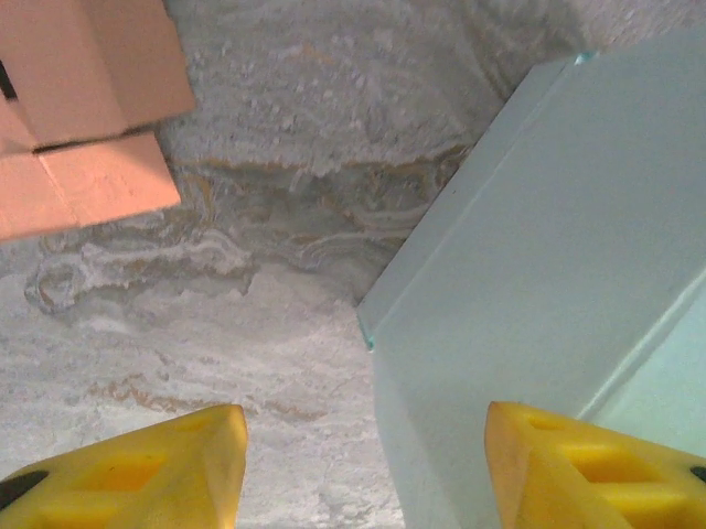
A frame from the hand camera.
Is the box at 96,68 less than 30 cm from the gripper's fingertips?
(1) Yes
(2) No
(1) Yes
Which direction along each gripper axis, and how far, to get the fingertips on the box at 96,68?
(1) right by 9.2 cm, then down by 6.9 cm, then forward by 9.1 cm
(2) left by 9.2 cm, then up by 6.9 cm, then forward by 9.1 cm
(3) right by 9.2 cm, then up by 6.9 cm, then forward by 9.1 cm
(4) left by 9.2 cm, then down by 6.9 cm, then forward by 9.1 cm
(2) left by 9.2 cm, then up by 6.9 cm, then forward by 9.1 cm
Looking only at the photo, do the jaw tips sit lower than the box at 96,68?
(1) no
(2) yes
(2) yes
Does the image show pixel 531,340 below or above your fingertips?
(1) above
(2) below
(1) above
